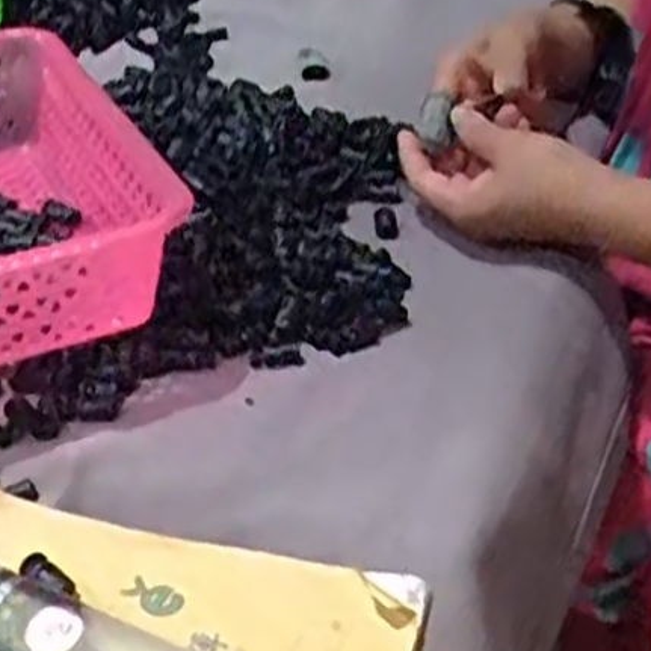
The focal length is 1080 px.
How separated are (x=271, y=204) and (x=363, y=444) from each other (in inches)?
7.02

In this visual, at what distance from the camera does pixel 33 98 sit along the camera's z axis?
2.356ft

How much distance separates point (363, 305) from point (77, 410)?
16.6cm

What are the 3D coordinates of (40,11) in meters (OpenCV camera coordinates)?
(-0.271, -0.297, 1.026)

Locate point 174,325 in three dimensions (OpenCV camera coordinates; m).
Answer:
(-0.081, 0.000, 0.579)

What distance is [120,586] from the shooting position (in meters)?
0.453

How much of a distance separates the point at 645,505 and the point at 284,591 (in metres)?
0.312

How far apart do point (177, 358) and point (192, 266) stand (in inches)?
2.29

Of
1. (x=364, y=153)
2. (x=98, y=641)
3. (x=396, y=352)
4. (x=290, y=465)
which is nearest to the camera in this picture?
(x=98, y=641)

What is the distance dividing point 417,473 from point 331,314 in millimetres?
121

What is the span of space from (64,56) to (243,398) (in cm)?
27.2

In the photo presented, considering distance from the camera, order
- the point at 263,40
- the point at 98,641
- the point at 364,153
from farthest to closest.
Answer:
the point at 263,40 > the point at 364,153 > the point at 98,641

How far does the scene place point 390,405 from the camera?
1.799 ft

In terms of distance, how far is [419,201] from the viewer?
0.692 meters

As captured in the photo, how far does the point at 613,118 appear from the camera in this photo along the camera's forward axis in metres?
0.801

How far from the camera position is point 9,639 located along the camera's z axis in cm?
38.3

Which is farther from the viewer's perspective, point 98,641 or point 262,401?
point 262,401

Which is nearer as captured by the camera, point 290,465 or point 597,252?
point 290,465

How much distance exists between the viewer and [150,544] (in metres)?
0.467

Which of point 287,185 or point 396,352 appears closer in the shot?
point 396,352

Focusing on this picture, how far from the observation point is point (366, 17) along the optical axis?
0.892 metres

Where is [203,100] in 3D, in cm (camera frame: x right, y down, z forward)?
(-8.3, -15.1, 73.6)

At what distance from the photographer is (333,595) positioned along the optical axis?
0.440 m
